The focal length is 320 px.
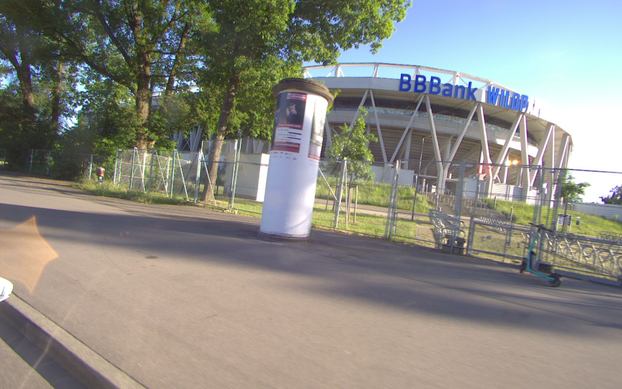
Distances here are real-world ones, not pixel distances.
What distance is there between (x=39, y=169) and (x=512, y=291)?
114 ft

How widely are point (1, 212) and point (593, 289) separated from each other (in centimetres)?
1428

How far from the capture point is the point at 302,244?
8.16m

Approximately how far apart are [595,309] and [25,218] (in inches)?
468

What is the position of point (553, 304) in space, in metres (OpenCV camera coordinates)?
(3.99, 1.62, 5.29)

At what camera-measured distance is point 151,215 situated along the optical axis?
1054 cm

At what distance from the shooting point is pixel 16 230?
20.9 feet

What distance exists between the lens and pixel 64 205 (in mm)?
10704

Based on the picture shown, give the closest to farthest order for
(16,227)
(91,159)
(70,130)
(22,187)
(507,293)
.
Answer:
(507,293) → (16,227) → (22,187) → (91,159) → (70,130)

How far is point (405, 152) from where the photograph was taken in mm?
72512

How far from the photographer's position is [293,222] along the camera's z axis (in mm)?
8125

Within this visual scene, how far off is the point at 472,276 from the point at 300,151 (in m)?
4.79

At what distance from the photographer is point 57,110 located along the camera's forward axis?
106 ft

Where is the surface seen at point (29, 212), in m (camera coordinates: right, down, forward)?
(-7.61, 0.25, 8.60)

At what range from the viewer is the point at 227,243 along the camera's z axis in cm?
732

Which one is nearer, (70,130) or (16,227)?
(16,227)

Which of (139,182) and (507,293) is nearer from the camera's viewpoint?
(507,293)

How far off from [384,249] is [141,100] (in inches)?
821

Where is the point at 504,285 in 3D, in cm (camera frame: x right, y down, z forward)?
(377, 156, 626)

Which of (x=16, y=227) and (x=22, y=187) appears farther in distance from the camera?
(x=22, y=187)

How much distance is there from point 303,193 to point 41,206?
27.6 feet

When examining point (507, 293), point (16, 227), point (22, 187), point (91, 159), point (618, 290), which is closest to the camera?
point (507, 293)

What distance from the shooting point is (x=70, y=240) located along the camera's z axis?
6030 millimetres
